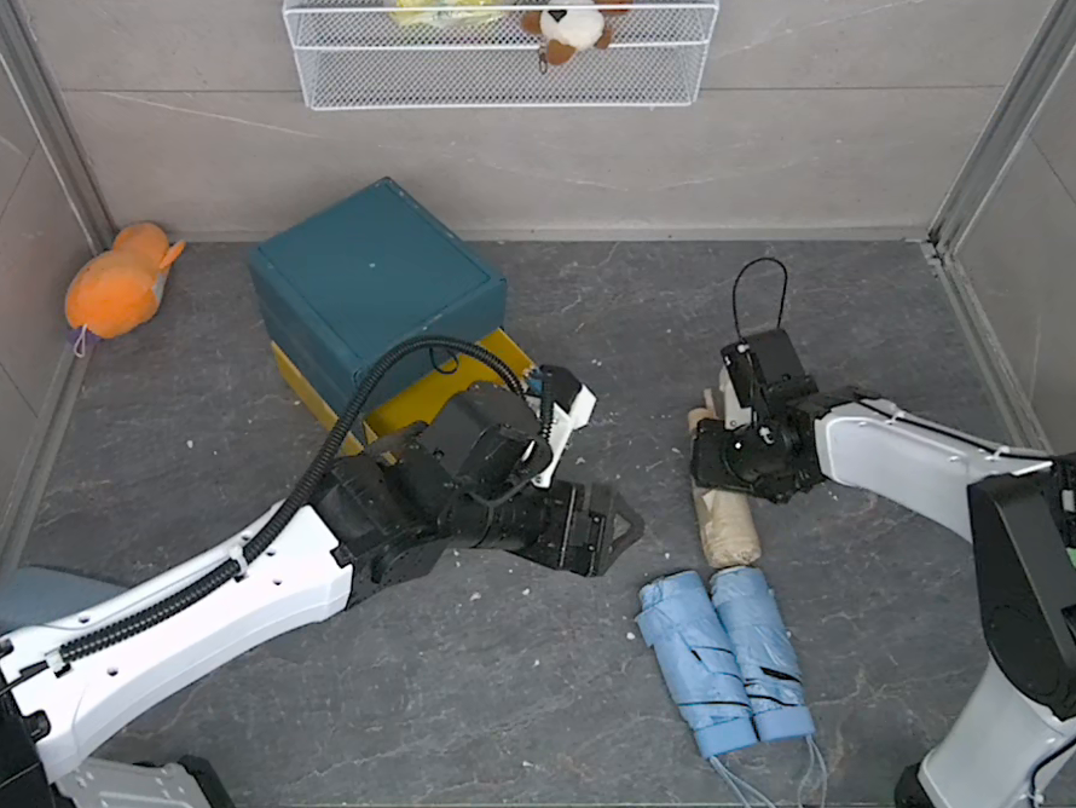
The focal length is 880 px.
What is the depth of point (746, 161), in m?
1.177
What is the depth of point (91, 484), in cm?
99.4
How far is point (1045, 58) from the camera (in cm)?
102.7
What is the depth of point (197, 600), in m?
0.473
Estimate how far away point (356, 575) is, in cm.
52.3
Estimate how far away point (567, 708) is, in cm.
83.7
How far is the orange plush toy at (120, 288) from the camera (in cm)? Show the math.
Actual size ≈ 11.4 cm
Edges: (88, 257), (151, 320)
Size in the image = √((151 − 88)² + (320 − 257)²) = 89 px
Distance from the camera = focal length × actual size / size in the image = 880 × 11.4 / 89 = 112.7 cm
